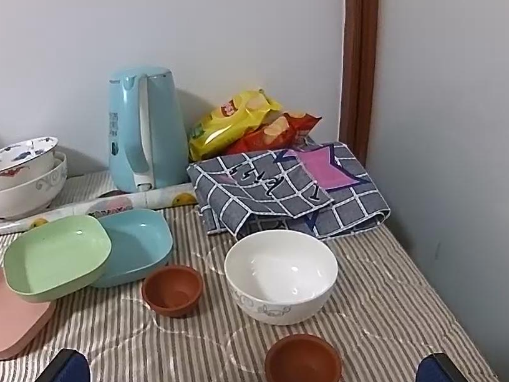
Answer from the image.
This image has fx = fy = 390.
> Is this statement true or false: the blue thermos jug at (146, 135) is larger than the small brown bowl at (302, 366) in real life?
true
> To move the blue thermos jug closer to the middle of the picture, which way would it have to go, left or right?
right
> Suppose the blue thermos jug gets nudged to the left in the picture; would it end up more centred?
no
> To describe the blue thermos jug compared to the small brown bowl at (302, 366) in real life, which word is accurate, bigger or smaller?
bigger
